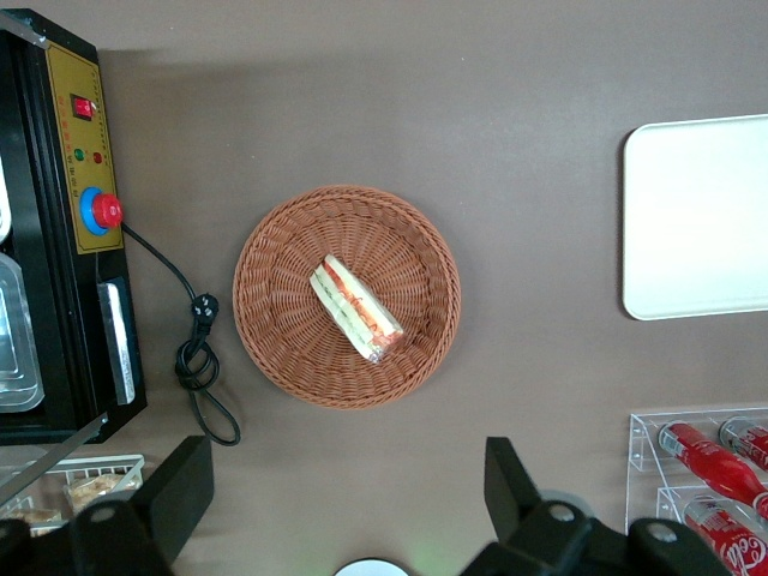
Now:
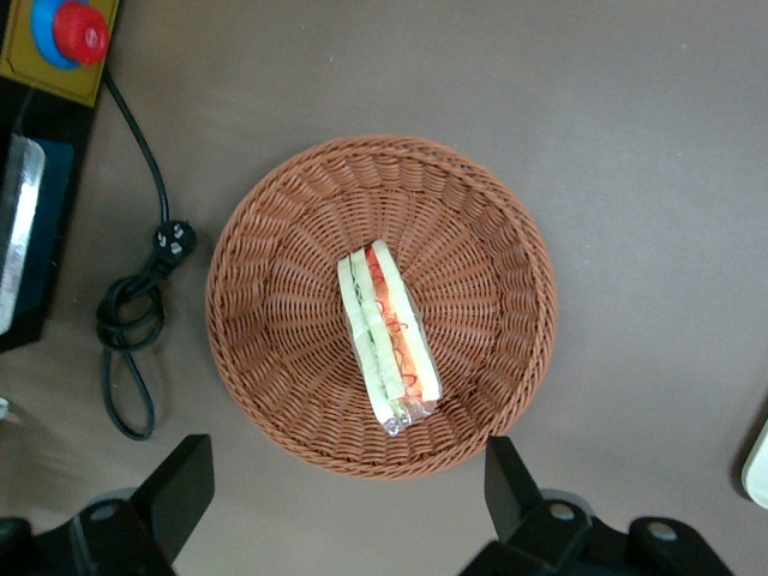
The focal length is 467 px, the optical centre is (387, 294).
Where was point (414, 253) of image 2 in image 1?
[353, 254]
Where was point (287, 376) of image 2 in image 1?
[309, 363]
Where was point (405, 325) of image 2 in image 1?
[360, 298]
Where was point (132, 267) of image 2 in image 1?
[185, 335]
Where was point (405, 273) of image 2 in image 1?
[352, 268]
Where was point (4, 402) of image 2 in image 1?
[140, 456]
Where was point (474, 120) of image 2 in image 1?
[356, 156]
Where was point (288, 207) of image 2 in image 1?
[265, 258]
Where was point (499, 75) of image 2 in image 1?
[359, 122]
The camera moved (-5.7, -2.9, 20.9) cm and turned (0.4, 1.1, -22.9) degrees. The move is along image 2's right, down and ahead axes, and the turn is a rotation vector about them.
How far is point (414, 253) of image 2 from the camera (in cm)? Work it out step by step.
Same point in image 1: (353, 254)
Lens distortion: small
With the camera's turn undone = (353, 254) rotated by (-0.4, -1.1, 22.9) degrees = (362, 245)
Parallax in x = 362 - 414 = -52 px
Pixels from centre = 362 - 387 = -25 px
Depth = (focal length · move right - pixels from centre · move ahead) / parallax = (467 · (-5.7) - (-25) · 20.9) / (-52) = (-2661.9 - (-522.5)) / (-52) = -2139.4 / (-52) = 41.1 cm
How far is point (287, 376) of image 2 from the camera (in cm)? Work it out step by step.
Same point in image 1: (309, 363)
Lens distortion: small
With the camera's turn undone = (309, 363) rotated by (-0.4, -1.1, 22.9) degrees = (278, 329)
Parallax in y = 329 - 376 = -47 px
Pixels from centre = 329 - 294 = 35 px
Depth = (focal length · move down - pixels from centre · move ahead) / parallax = (467 · (-2.9) - 35 · 20.9) / (-47) = (-1354.3 - 731.5) / (-47) = -2085.8 / (-47) = 44.4 cm
